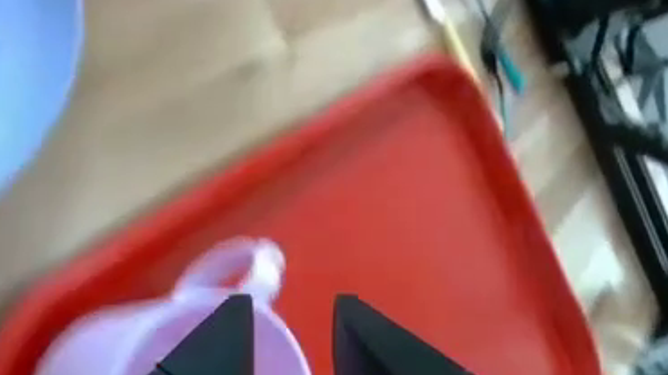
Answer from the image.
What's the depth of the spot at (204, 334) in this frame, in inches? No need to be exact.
~3 in.
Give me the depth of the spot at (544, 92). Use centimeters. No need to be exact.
~66 cm.
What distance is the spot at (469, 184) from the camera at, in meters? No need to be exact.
~0.51 m.
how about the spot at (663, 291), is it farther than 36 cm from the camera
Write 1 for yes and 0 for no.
1
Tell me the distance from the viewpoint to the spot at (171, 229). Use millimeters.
~277 mm.
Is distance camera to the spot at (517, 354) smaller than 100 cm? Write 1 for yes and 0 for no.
1
